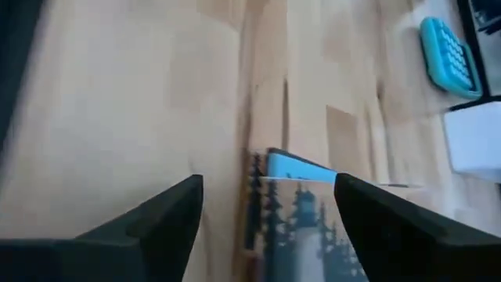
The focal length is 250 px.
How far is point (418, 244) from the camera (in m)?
0.062
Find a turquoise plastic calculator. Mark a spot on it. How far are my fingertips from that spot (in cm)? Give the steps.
Where the fingertips would meet: pixel (276, 184), depth: about 10.9 cm
Turquoise plastic calculator: pixel (452, 73), depth: about 35.4 cm
Forward = object depth - fingertip depth = 35.4 - 10.9 = 24.5 cm
Right of the fingertips: about 27.3 cm
Down from the fingertips: about -11.4 cm
Straight-line distance = sqrt(forward^2 + right^2 + down^2) = sqrt(24.5^2 + 27.3^2 + (-11.4)^2) = 38.4 cm
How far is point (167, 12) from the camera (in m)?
0.136
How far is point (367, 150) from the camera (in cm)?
23.1
